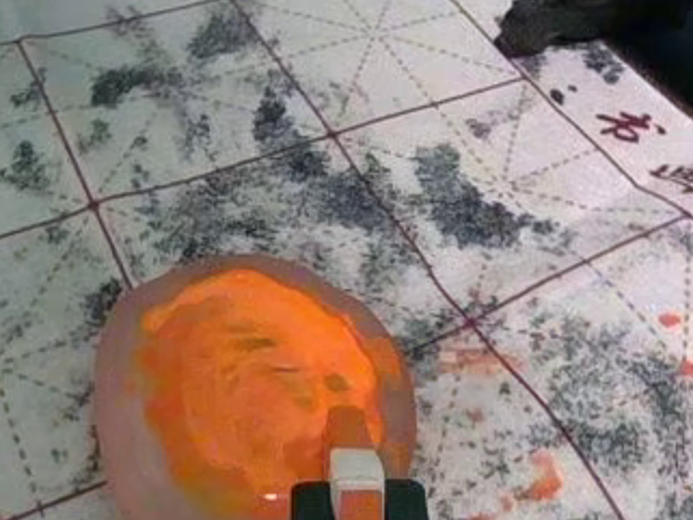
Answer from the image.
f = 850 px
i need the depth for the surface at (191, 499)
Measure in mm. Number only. 229
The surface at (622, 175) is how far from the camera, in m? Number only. 0.342
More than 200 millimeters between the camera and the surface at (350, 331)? yes
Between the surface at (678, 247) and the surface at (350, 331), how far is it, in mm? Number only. 131
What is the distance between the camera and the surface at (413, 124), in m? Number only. 0.350
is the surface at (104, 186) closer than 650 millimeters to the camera yes
